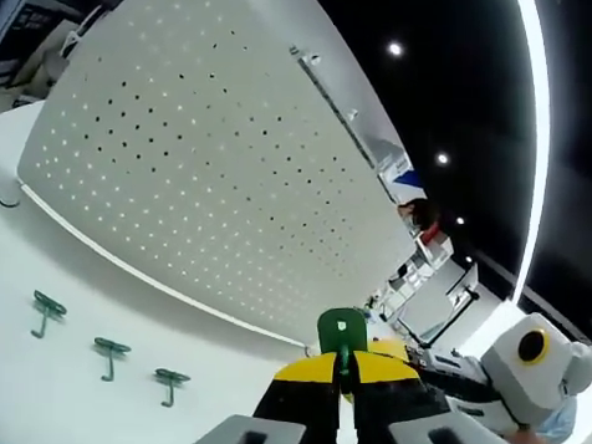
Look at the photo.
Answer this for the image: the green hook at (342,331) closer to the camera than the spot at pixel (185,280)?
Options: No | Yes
Yes
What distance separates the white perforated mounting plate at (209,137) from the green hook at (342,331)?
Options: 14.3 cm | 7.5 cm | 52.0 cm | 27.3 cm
27.3 cm
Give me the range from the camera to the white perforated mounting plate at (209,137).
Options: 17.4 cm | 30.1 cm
30.1 cm
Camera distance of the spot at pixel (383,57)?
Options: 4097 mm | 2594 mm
2594 mm
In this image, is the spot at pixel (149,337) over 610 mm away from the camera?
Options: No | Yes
No
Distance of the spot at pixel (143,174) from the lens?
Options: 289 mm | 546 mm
289 mm
